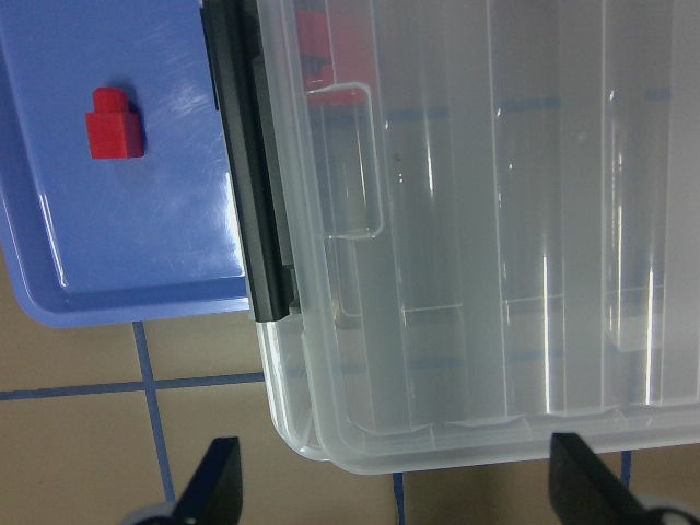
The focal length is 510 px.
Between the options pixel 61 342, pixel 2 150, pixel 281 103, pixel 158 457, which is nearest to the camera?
pixel 281 103

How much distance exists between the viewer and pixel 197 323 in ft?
1.589

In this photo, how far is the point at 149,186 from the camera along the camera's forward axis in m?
0.451

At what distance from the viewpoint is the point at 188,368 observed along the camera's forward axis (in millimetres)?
496

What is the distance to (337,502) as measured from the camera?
535mm

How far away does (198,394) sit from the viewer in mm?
503

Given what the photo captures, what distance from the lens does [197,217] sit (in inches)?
18.02

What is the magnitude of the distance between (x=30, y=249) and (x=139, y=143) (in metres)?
0.137

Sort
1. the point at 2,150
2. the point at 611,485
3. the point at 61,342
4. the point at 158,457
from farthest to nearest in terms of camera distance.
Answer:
the point at 158,457 > the point at 61,342 > the point at 2,150 > the point at 611,485

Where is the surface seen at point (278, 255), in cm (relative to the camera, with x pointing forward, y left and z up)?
(29.3, 4.3, 0.5)

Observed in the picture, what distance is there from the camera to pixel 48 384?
499 millimetres

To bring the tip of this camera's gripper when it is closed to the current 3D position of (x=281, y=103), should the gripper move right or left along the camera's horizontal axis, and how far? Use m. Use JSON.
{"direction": "left", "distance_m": 0.051}

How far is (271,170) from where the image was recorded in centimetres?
28.2

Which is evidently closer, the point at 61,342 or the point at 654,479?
the point at 61,342

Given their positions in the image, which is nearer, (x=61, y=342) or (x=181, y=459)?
(x=61, y=342)

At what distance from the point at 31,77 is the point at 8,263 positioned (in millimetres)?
160

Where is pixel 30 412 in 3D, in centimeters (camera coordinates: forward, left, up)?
(50.7, 32.4, -14.9)

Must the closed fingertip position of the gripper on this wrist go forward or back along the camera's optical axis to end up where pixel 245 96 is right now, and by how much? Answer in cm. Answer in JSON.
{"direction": "forward", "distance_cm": 10.9}

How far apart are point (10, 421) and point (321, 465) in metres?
0.317

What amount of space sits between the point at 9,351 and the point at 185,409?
17.7 centimetres

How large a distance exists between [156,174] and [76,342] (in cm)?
18.5

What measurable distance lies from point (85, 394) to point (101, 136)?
0.844 feet

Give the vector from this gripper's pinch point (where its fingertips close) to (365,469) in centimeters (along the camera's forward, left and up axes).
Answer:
(16.0, 0.4, -7.2)

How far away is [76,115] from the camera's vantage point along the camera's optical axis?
43.6 centimetres

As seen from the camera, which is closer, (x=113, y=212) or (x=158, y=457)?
(x=113, y=212)

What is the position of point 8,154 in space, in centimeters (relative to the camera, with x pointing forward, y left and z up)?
(42.8, 29.2, 9.3)

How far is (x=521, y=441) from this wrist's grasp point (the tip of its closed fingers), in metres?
0.192
